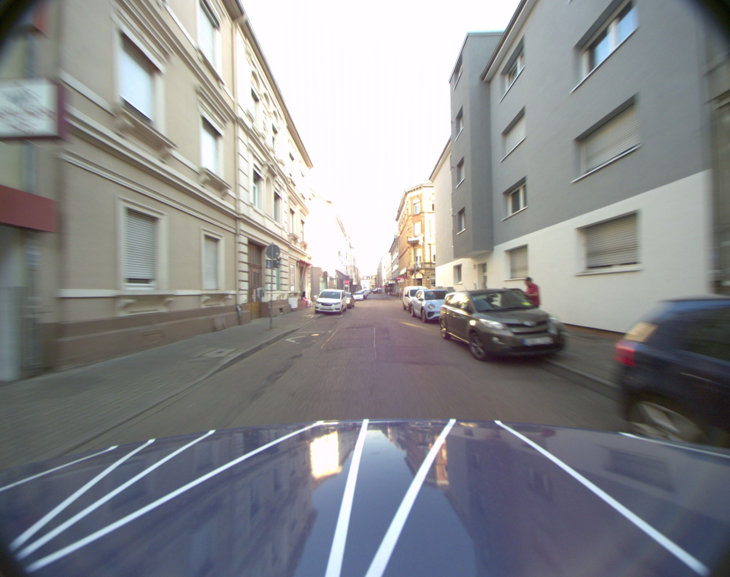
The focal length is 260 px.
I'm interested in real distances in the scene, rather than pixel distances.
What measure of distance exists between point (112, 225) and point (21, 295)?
7.17ft

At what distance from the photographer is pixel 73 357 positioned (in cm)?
484

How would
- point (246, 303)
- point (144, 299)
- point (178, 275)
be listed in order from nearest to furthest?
point (144, 299) → point (178, 275) → point (246, 303)

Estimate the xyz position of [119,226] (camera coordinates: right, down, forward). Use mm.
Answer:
(-5726, -1513, 5954)

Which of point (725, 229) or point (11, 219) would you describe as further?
point (725, 229)

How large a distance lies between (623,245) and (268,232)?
13830mm

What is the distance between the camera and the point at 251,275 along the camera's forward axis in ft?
41.9

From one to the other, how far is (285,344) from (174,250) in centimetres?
429

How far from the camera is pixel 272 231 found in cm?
1442

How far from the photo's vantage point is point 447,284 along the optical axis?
20406mm

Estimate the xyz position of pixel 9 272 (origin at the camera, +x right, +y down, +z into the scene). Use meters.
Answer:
(-5.86, -0.31, 4.20)

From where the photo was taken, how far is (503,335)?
4917 millimetres

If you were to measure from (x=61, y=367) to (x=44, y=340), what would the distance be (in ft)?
1.82

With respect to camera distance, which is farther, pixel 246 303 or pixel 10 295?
pixel 246 303

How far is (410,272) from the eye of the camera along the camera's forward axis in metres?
38.1

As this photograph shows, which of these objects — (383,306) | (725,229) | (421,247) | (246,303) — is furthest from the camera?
(421,247)

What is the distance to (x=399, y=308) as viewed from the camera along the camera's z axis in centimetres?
2196

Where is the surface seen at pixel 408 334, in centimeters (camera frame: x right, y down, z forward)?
(155, 159, 947)

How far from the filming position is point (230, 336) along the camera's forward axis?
8.93 metres

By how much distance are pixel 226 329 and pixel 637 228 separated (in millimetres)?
12751

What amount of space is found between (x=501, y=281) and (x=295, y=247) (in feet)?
46.7

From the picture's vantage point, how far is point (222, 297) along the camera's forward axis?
9.58 m

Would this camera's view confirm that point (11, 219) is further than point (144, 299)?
No
